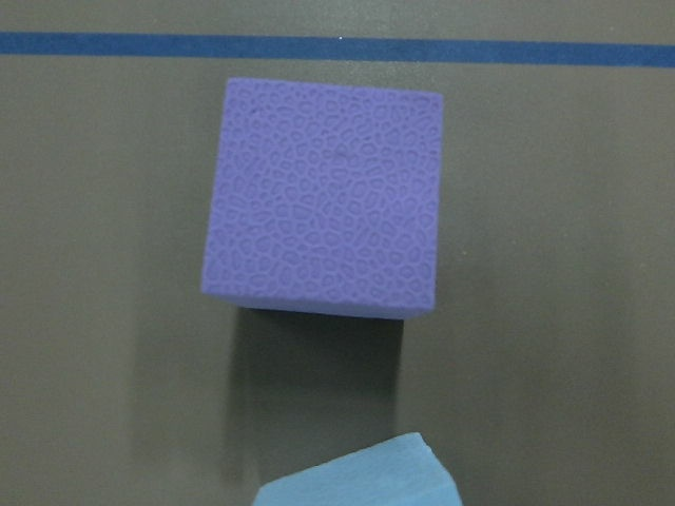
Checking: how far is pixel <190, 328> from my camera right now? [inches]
7.3
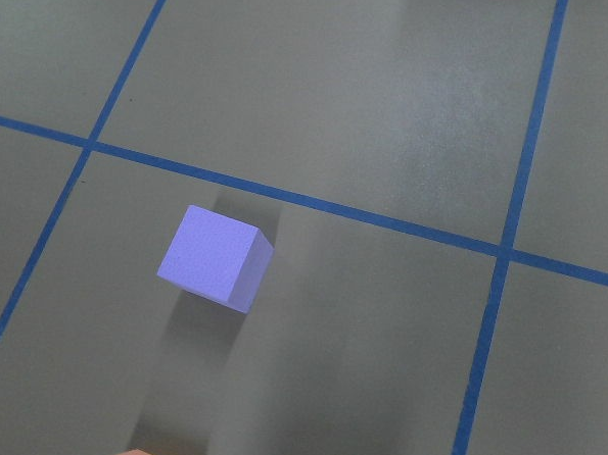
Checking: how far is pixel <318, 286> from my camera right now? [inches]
15.8
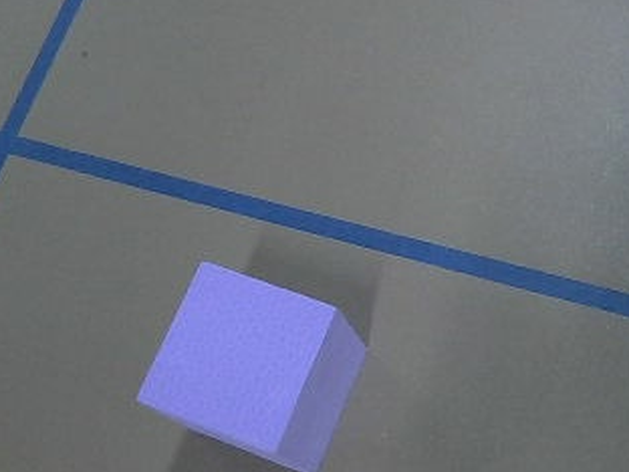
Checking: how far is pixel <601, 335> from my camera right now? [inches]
15.3
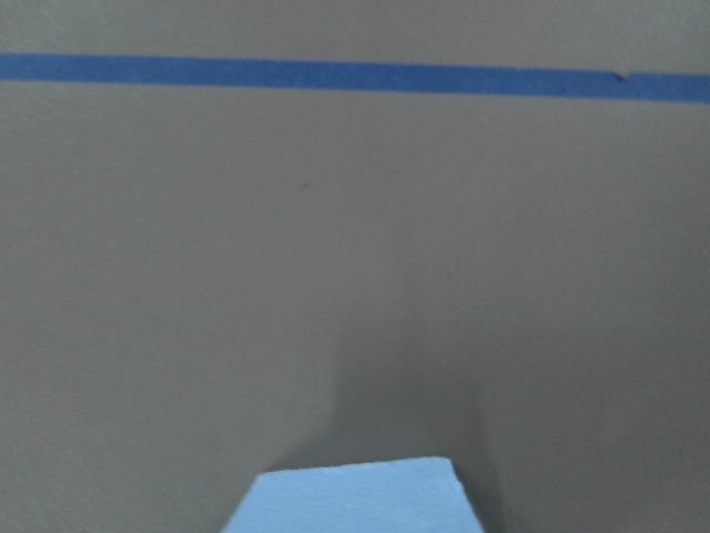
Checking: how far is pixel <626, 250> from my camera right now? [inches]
6.5
